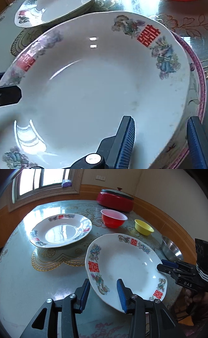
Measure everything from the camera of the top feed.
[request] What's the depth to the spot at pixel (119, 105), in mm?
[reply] About 173 millimetres.
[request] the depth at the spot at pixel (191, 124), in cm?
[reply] About 10.2 centimetres from the camera.
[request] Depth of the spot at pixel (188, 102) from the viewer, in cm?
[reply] It's about 12.0 centimetres away.
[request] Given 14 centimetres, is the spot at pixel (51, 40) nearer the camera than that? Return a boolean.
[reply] false
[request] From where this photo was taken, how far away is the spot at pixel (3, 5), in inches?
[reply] Looks like 95.2 inches.
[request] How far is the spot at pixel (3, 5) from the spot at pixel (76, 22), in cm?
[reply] Just about 281.9 centimetres.
